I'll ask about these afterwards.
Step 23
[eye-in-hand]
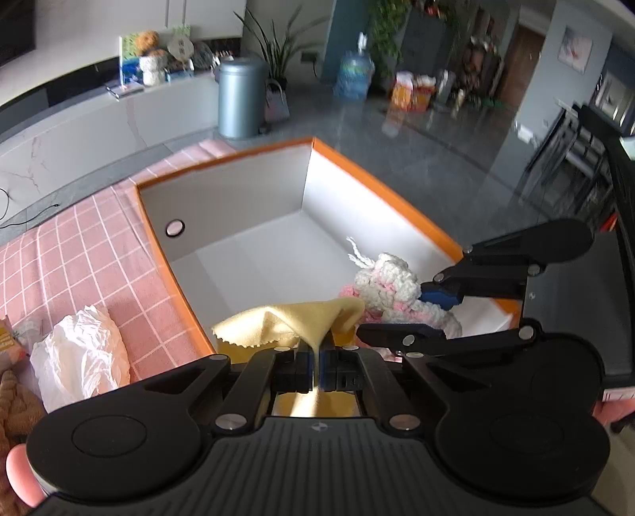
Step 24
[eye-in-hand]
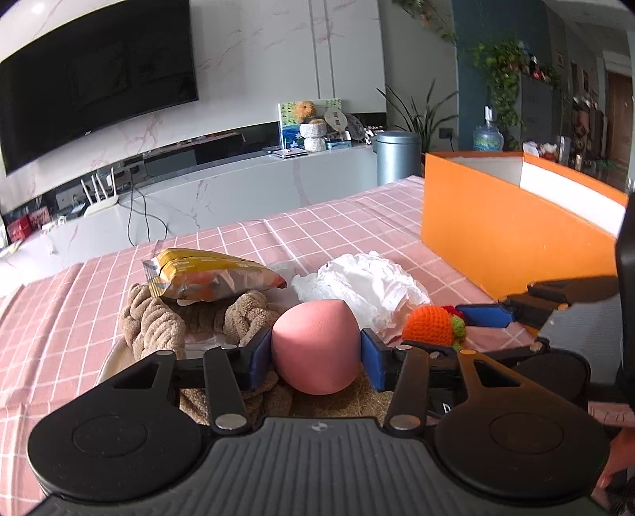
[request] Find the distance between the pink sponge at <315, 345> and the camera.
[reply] Approx. 0.4 feet.
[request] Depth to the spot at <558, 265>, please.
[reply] Approx. 0.6 feet.
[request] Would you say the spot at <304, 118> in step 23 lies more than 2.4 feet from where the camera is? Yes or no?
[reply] Yes.
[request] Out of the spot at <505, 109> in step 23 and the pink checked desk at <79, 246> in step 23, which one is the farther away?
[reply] The spot at <505, 109> in step 23.
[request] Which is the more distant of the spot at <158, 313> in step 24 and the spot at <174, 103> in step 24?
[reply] The spot at <174, 103> in step 24.
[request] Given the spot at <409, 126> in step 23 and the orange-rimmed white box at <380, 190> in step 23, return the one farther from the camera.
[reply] The spot at <409, 126> in step 23.
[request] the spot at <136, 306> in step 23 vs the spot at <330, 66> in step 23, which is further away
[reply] The spot at <330, 66> in step 23.
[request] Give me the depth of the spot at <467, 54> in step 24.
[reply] Approx. 5.7 feet.
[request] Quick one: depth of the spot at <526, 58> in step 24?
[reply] Approx. 5.8 feet.
